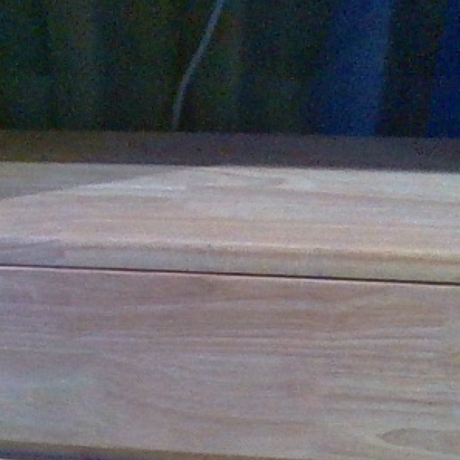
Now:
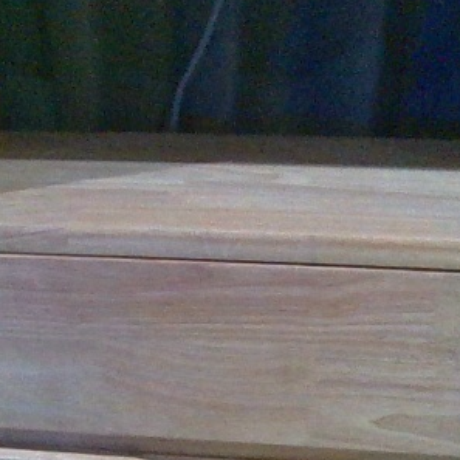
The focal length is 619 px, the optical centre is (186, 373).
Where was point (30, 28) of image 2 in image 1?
[28, 24]
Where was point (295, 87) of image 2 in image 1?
[299, 84]
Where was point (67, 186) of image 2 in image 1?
[65, 192]
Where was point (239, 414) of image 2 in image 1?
[242, 427]
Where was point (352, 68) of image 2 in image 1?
[358, 65]
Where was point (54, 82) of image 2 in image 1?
[54, 79]
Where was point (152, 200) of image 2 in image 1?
[153, 208]
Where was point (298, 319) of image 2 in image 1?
[303, 333]
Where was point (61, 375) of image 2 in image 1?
[59, 388]
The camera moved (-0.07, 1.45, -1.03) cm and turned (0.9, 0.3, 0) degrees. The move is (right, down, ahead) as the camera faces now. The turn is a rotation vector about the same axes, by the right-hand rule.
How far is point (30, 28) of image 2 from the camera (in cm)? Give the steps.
Same point in image 1: (28, 24)
Lens distortion: small
Without the rotation = (28, 24) rotated by (-0.9, -0.3, 0) degrees = (26, 36)
Shift in y = 36 - 28 = 8 px, too small to triangulate
Depth ≈ 65.6 cm
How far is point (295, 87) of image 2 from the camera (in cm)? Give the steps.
Same point in image 1: (299, 84)
Lens distortion: small
Without the rotation = (299, 84) rotated by (-0.9, -0.3, 0) degrees = (295, 96)
Shift in y = 96 - 87 = 9 px, too small to triangulate
Depth ≈ 66.8 cm
